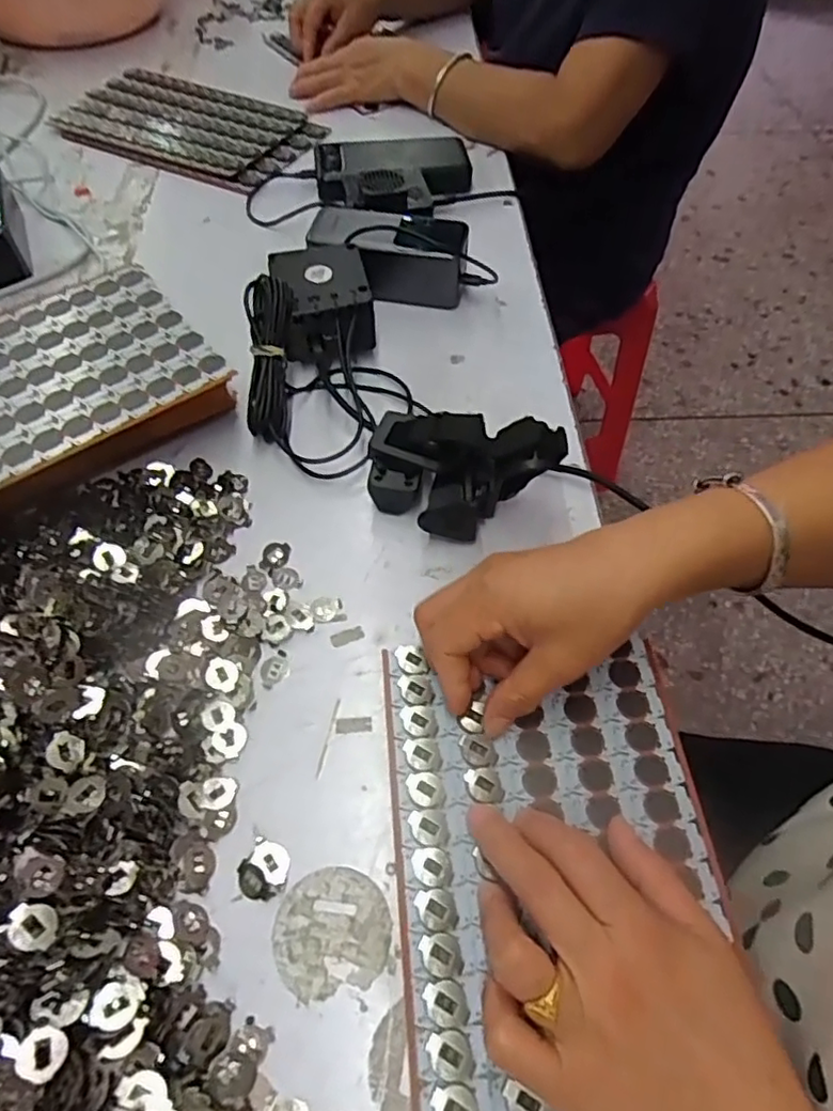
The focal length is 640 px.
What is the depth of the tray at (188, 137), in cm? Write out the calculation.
Edges: (52, 120), (326, 134)
Actual size ≈ 31.4 cm
Size in pixels = √((326 - 52)² + (134 - 120)²) = 274 px
Depth = focal length · actual size / size in pixels = 640 · 31.4 / 274 = 73.3 cm
